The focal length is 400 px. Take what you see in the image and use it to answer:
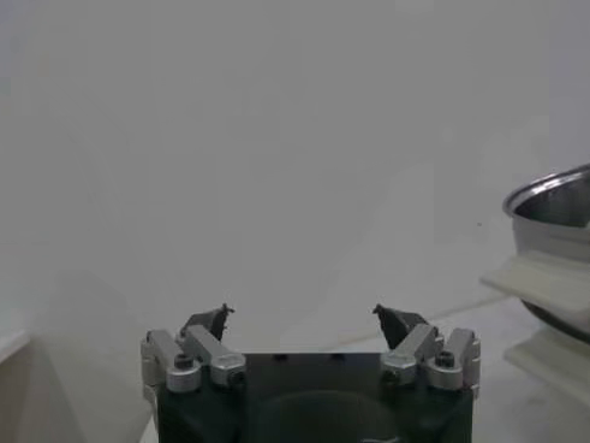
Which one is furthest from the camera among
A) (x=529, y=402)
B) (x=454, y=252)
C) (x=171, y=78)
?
(x=454, y=252)

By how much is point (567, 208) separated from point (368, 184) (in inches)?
10.87

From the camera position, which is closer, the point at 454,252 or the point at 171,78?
the point at 171,78

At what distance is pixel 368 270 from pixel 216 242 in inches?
9.47

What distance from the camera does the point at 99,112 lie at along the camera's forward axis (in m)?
0.559

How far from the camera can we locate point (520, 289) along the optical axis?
0.249 m

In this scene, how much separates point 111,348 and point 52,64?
0.439m

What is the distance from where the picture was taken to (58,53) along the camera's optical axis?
0.540 meters

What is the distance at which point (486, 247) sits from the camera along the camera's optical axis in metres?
0.629

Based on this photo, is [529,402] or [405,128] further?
[405,128]

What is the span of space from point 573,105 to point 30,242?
2.760 ft

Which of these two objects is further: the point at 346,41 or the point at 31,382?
the point at 31,382

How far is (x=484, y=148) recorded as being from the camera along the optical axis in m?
0.598

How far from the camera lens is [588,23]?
1.859 feet

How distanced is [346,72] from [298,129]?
0.104 meters

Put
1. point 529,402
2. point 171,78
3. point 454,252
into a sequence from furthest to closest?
1. point 454,252
2. point 171,78
3. point 529,402

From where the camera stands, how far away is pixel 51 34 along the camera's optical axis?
535mm

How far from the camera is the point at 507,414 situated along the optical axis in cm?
40.5

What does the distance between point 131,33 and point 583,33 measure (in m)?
0.636

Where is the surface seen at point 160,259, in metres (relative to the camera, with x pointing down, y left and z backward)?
(0.059, 0.209, -0.606)

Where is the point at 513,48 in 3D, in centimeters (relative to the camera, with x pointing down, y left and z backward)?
(-24.5, -31.1, -57.0)

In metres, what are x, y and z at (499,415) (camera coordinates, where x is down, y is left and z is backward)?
(0.198, -0.208, -0.406)

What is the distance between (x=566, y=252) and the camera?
0.812ft
